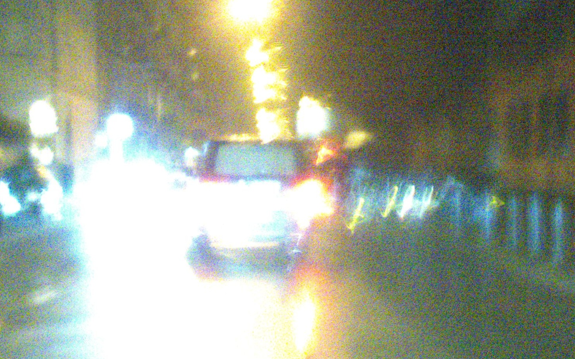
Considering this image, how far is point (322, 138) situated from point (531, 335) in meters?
24.0

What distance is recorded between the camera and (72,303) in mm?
14551

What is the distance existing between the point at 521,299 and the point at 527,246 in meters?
6.87

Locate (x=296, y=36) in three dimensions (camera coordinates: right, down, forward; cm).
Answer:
(24, -378, 3615)

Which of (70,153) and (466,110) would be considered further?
(70,153)

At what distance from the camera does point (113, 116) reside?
232 feet

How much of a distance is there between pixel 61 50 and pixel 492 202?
28.0m

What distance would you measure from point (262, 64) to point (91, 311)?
73.9 feet

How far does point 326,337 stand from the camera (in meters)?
12.2

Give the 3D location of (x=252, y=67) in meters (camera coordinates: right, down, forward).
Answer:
(-0.94, -2.98, 36.13)

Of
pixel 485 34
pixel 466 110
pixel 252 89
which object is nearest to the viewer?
pixel 252 89

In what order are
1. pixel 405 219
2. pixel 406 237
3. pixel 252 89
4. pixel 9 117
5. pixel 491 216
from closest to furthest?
pixel 406 237, pixel 491 216, pixel 405 219, pixel 252 89, pixel 9 117

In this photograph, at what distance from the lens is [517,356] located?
10897 millimetres

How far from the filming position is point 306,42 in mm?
35926

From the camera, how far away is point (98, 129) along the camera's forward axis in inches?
2783

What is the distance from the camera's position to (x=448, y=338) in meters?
12.1

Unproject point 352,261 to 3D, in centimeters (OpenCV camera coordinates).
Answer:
(102, 128, 2132)

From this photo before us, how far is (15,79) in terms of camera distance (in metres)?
50.2

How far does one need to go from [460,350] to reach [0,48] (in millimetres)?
41228

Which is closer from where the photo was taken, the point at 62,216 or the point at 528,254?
the point at 528,254

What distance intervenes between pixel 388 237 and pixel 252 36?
1018cm

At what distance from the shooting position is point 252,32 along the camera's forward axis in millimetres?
36010

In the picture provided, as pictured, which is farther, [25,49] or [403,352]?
[25,49]
